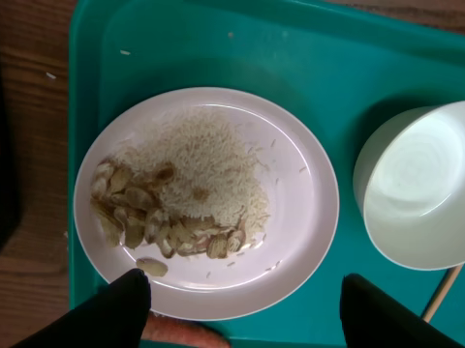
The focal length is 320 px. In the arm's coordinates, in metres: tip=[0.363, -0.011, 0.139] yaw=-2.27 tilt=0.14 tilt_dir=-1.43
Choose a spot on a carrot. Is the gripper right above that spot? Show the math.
Carrot: at (169, 330)
Going straight down, the gripper lands at: (227, 158)
Gap right in the picture: about -0.052 m
Gap up in the picture: about -0.153 m
Picture right, in the arm's axes = (cos(yaw), sin(yaw)) = (cos(-2.27), sin(-2.27)) = (-0.644, -0.765)
Picture up, in the arm's axes = (-sin(yaw), cos(yaw)) = (0.765, -0.644)
Move = gap right * picture right + gap up * picture up = -0.052 * (-0.644, -0.765) + (-0.153) * (0.765, -0.644) = (-0.084, 0.138) m
New position = tip + move = (0.363, -0.011) + (-0.084, 0.138) = (0.279, 0.127) m
Distance to move = sqrt((-0.084)^2 + 0.138^2) = 0.162 m
Lined up (within 0.02 m)? 0.162 >= 0.02, so no
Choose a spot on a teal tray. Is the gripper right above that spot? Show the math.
Teal tray: at (349, 66)
Going straight down, the gripper lands at: (227, 158)
Gap right in the picture: about 0.085 m
Gap up in the picture: about 0.061 m
Picture right, in the arm's axes = (cos(yaw), sin(yaw)) = (cos(-2.27), sin(-2.27)) = (-0.644, -0.765)
Picture up, in the arm's axes = (-sin(yaw), cos(yaw)) = (0.765, -0.644)
Move = gap right * picture right + gap up * picture up = 0.085 * (-0.644, -0.765) + 0.061 * (0.765, -0.644) = (-0.008, -0.104) m
New position = tip + move = (0.363, -0.011) + (-0.008, -0.104) = (0.355, -0.115) m
Distance to move = sqrt((-0.008)^2 + (-0.104)^2) = 0.104 m
Lined up (within 0.02 m)? 0.104 >= 0.02, so no
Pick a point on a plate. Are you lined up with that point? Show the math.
Plate: at (209, 289)
Going straight down, the gripper lands at: (227, 158)
Gap right in the picture: about -0.015 m
Gap up in the picture: about -0.120 m
Picture right, in the arm's axes = (cos(yaw), sin(yaw)) = (cos(-2.27), sin(-2.27)) = (-0.644, -0.765)
Picture up, in the arm's axes = (-sin(yaw), cos(yaw)) = (0.765, -0.644)
Move = gap right * picture right + gap up * picture up = -0.015 * (-0.644, -0.765) + (-0.120) * (0.765, -0.644) = (-0.082, 0.089) m
New position = tip + move = (0.363, -0.011) + (-0.082, 0.089) = (0.281, 0.078) m
Distance to move = sqrt((-0.082)^2 + 0.089^2) = 0.121 m
Lined up (within 0.02 m)? 0.121 >= 0.02, so no
